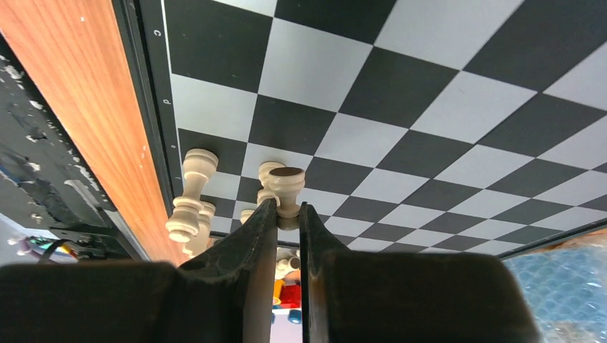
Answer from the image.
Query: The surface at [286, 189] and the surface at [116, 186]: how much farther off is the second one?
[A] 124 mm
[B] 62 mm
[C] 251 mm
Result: [A]
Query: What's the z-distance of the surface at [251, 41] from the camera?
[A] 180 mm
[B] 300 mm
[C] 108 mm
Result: [C]
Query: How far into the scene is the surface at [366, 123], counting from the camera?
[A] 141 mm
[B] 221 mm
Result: [A]
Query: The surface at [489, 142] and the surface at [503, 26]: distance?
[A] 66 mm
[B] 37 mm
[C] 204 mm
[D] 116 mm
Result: [A]
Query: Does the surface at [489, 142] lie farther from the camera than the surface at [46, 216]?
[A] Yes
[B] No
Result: [B]
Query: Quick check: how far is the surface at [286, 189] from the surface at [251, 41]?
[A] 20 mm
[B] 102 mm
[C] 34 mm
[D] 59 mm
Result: [D]
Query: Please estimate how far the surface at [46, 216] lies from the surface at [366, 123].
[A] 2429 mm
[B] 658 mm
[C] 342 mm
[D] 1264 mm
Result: [C]
